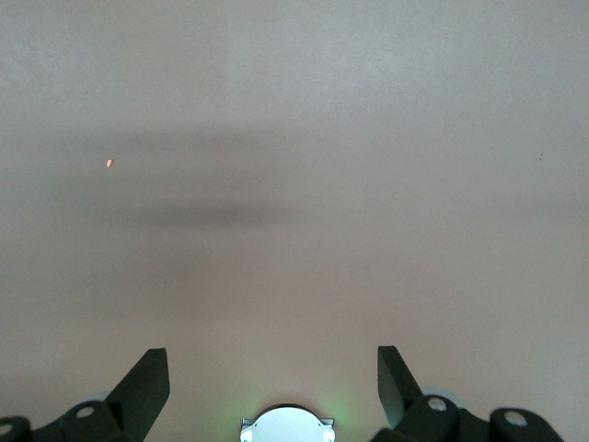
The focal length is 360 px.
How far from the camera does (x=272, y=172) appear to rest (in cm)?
53.4

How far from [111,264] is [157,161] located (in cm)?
19.6

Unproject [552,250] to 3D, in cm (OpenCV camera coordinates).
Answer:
(42.2, 4.7, 58.2)

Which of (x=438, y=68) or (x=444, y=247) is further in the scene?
(x=444, y=247)

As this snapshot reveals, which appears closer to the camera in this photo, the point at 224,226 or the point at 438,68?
the point at 438,68

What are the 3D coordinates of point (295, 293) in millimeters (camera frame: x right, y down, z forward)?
(-2, 120, 604)

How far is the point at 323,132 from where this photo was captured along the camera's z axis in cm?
51.5

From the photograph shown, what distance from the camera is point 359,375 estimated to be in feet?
2.184

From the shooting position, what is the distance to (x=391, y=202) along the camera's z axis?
55.1 cm

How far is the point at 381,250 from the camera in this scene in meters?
0.579

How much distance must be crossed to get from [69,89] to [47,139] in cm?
8.2

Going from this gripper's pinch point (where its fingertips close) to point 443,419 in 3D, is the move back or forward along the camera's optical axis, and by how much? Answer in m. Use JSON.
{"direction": "back", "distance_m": 0.067}

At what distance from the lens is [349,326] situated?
2.062 feet

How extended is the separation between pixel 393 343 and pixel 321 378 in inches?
5.92

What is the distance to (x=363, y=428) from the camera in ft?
2.340

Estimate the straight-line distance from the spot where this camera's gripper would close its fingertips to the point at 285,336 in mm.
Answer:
491

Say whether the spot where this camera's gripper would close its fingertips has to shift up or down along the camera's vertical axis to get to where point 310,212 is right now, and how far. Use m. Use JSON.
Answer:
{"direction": "up", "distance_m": 0.076}

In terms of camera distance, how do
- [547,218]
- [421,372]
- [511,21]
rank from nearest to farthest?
[511,21]
[547,218]
[421,372]

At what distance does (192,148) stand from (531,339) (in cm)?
67.4

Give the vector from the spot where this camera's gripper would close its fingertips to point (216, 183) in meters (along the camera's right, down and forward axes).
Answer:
(-0.110, -0.118, 0.375)

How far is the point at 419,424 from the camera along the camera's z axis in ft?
0.312

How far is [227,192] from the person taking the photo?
54.4cm

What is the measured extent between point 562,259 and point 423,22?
1.454 feet

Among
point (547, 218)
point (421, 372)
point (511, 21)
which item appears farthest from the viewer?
point (421, 372)

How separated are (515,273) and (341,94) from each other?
1.366 ft

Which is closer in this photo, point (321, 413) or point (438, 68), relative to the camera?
point (438, 68)

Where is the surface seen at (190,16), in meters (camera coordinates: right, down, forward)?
(-0.139, -0.270, 0.463)
